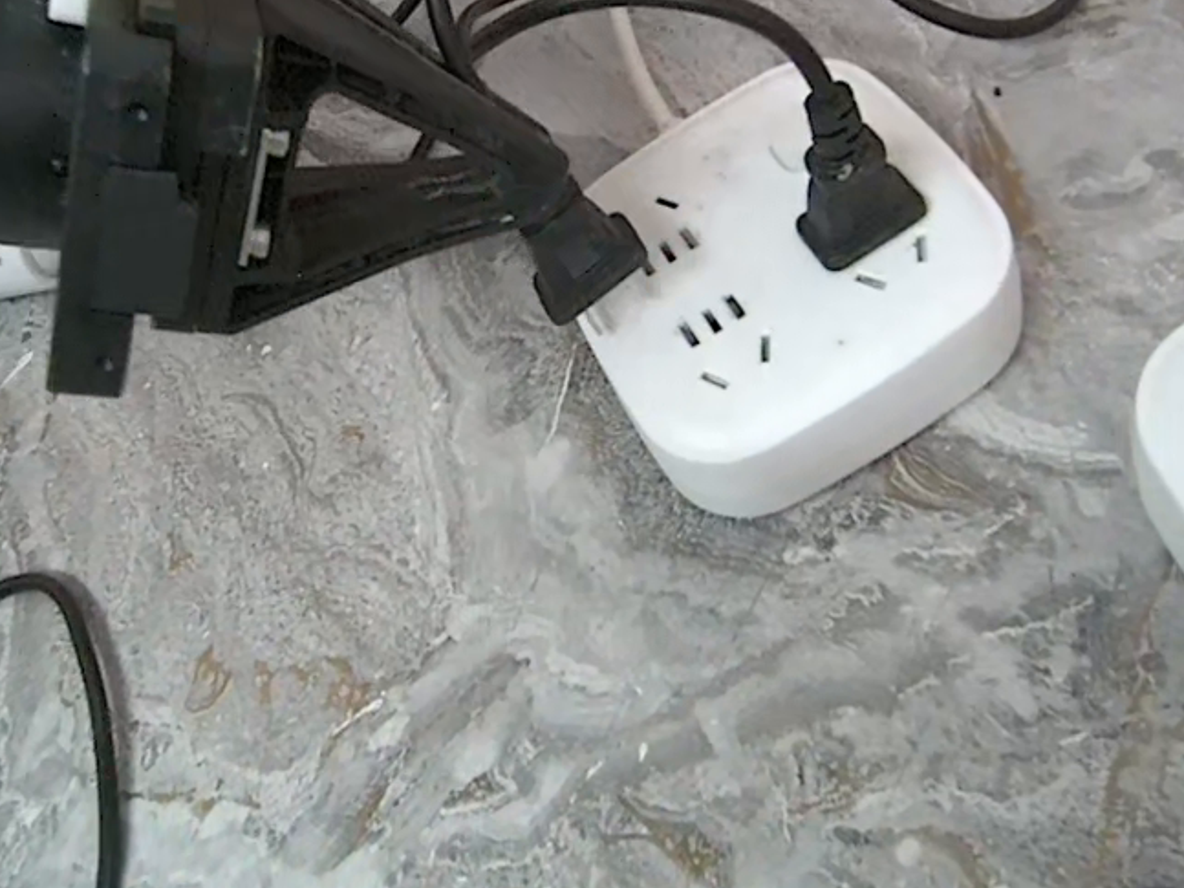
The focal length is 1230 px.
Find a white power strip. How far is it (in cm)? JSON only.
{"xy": [776, 368], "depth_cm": 28.4}
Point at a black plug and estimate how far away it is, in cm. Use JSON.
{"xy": [862, 202], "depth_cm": 28.2}
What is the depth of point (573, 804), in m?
0.276
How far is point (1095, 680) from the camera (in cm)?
24.9
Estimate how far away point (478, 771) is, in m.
0.289
